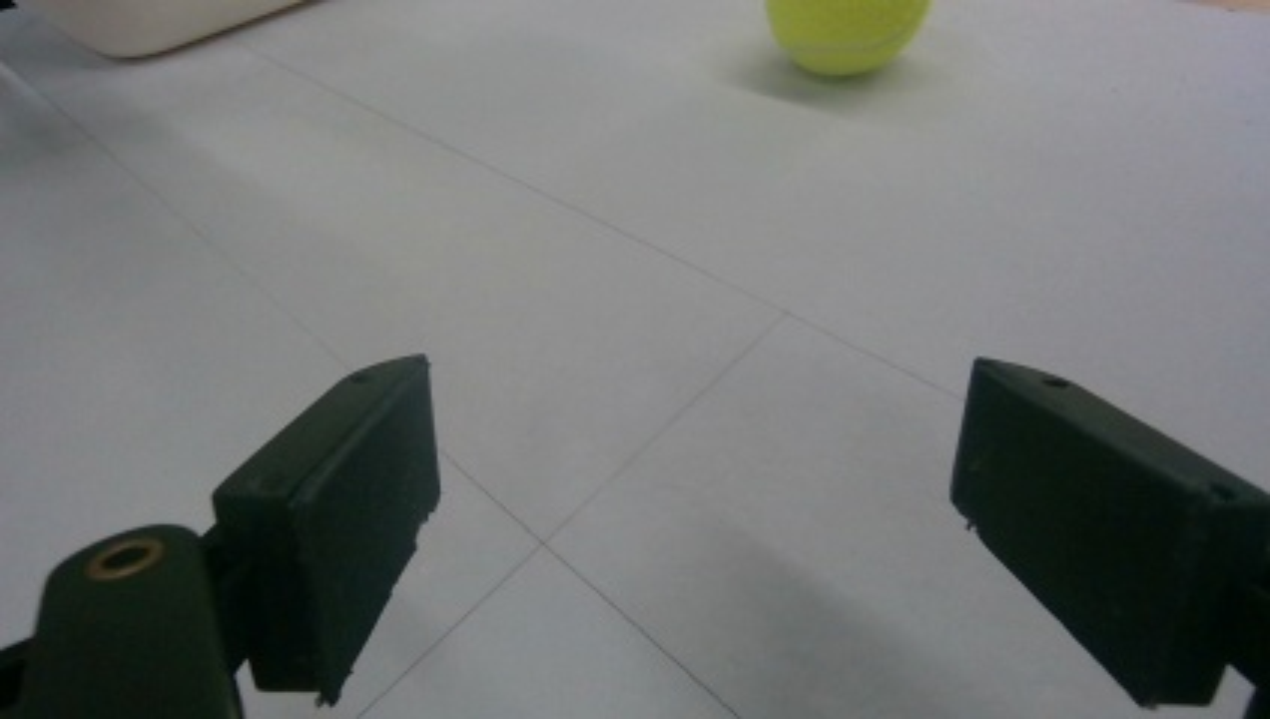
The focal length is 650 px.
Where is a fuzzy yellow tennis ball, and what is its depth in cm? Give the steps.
Location: (840, 37)
Endpoints: (777, 37), (912, 37)
Size in pixels = 912 - 777 = 135 px
Physical size ≈ 5.2 cm
Distance from the camera = focal length * physical size / size in pixels = 650 * 5.2 / 135 = 25.0 cm
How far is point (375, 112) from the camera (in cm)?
28.7
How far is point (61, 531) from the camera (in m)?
0.15
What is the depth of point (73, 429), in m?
0.17
